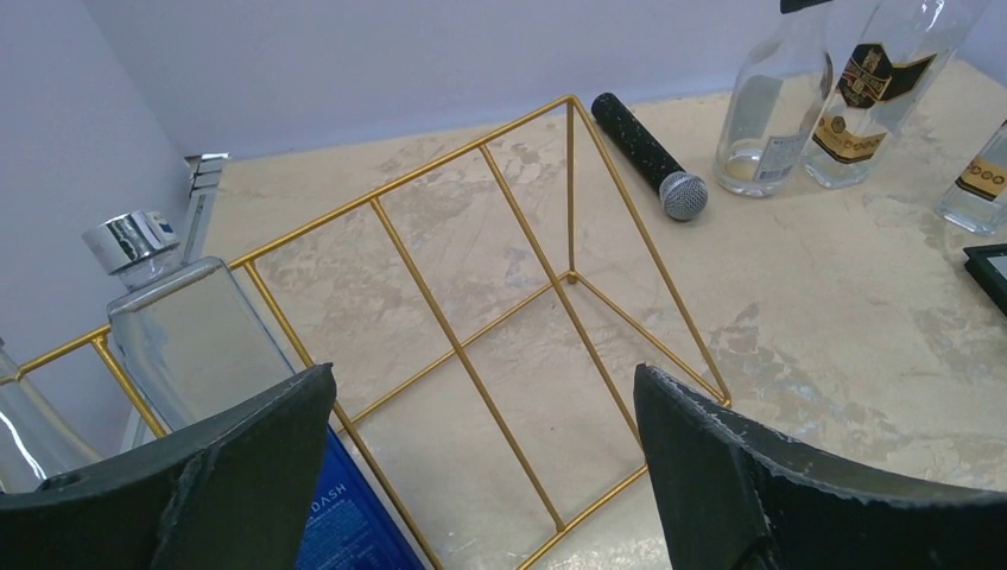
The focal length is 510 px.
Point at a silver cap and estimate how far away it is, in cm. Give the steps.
Position in the image: (134, 236)
Endpoints: (120, 215), (139, 261)
Size in the image = sqrt((139 - 120)^2 + (261 - 215)^2) = 50 px
True size: about 2.3 cm
Depth = focal length * true size / size in the image = 510 * 2.3 / 50 = 23.5 cm
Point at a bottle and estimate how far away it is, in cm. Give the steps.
Position in the image: (785, 76)
Endpoints: (738, 78), (819, 113)
Size in the image = sqrt((819 - 738)^2 + (113 - 78)^2) = 88 px
True size: about 9.2 cm
Depth = focal length * true size / size in the image = 510 * 9.2 / 88 = 53.3 cm
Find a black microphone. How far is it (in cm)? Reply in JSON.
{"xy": [679, 187], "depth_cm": 55.1}
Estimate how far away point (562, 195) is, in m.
0.616
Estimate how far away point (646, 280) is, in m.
0.532
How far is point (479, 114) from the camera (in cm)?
72.7
